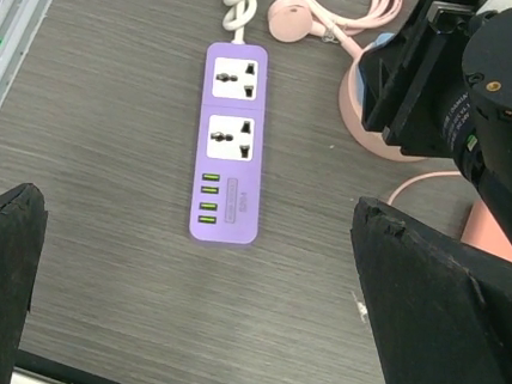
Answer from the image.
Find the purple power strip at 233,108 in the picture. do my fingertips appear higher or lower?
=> lower
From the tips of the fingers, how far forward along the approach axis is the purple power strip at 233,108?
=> 19.4 cm
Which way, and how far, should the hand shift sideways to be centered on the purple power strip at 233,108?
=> right by 2.2 cm
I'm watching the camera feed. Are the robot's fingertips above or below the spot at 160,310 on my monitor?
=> above
